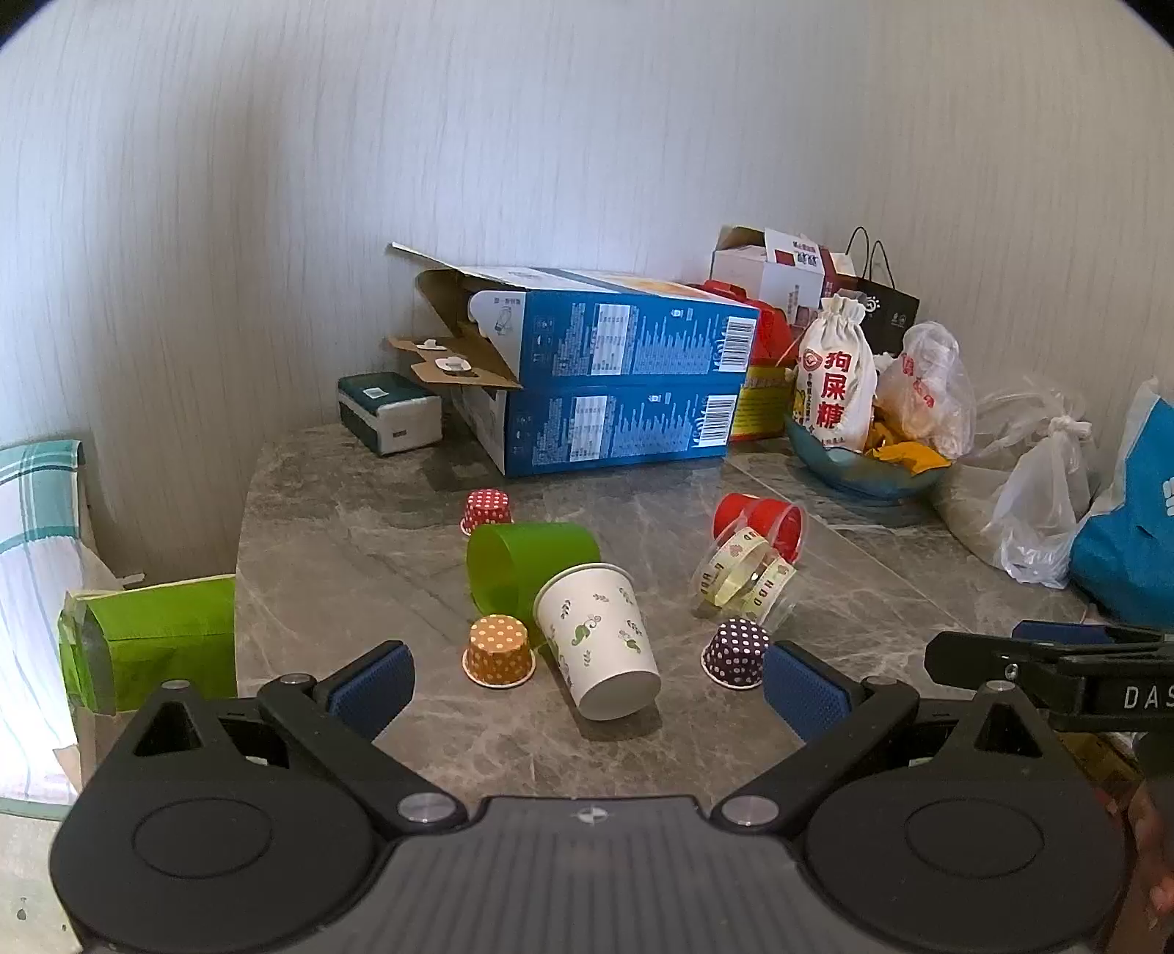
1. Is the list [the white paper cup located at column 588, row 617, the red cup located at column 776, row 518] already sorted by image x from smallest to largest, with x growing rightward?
Yes.
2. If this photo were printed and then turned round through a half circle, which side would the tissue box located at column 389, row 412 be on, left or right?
Right.
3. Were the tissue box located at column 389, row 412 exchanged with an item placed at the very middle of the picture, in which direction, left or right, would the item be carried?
Left.
